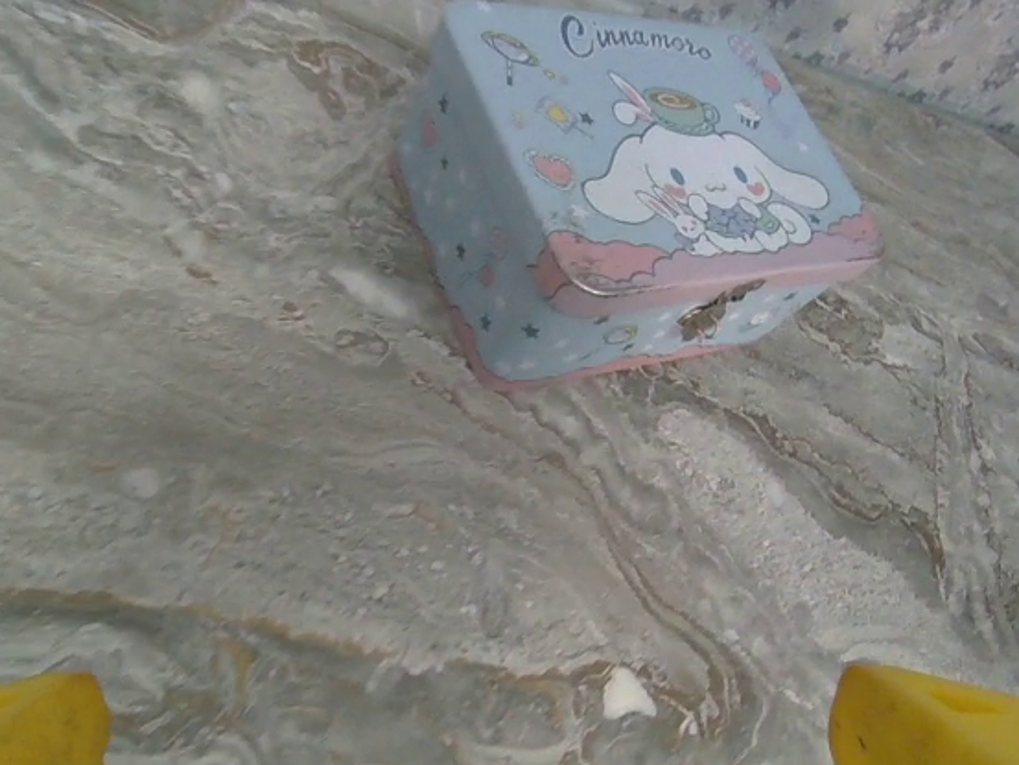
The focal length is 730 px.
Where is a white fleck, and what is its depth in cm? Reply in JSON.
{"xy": [627, 694], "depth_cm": 25.7}
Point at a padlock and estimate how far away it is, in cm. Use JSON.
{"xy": [710, 314], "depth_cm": 28.6}
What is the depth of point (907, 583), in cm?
33.3
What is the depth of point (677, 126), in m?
0.279
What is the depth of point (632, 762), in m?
0.247
